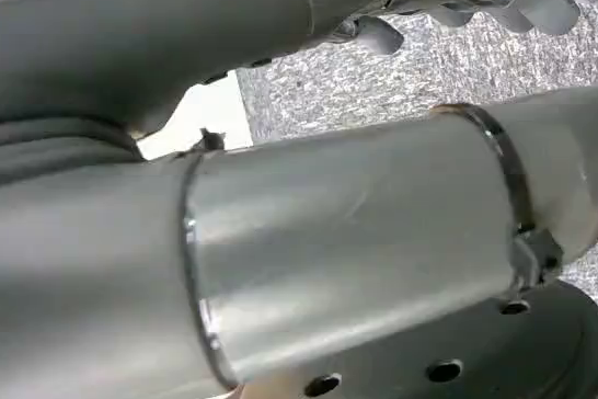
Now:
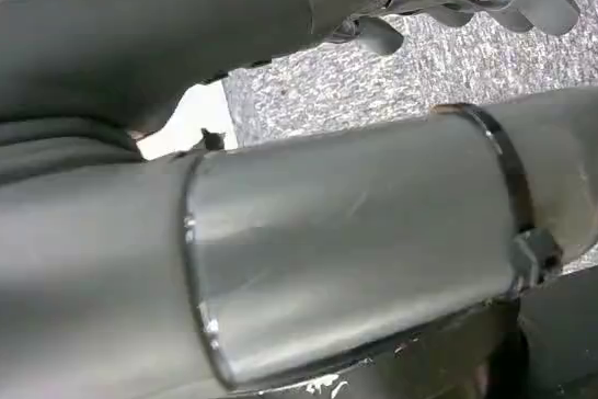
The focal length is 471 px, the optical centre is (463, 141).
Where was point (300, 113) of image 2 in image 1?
[316, 105]
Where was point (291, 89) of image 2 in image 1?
[307, 80]
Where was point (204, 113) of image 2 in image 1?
[215, 103]
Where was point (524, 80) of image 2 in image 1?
[552, 80]
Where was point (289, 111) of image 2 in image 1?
[305, 103]
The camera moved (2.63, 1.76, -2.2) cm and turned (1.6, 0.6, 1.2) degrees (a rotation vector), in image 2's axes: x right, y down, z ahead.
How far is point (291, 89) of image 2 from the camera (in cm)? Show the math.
Same point in image 1: (307, 80)
Lens distortion: small
Without the rotation = (307, 80) rotated by (-1.6, -0.6, -1.2) degrees = (301, 96)
Parallax in x = 301 - 291 = 10 px
Pixels from centre = 301 - 463 = -162 px
Depth = (focal length × move right - pixels from centre × move ahead) / parallax = (471 × 2.63 - (-162) × (-2.2)) / 10 = (1238.73 - 356.4) / 10 = 882.33 / 10 = 88.2 cm
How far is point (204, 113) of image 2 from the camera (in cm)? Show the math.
Same point in image 1: (215, 103)
Lens distortion: small
Without the rotation = (215, 103) rotated by (-1.6, -0.6, -1.2) degrees = (208, 121)
Parallax in y = 121 - 113 = 8 px, too small to triangulate
Estimated depth ≈ 103.9 cm
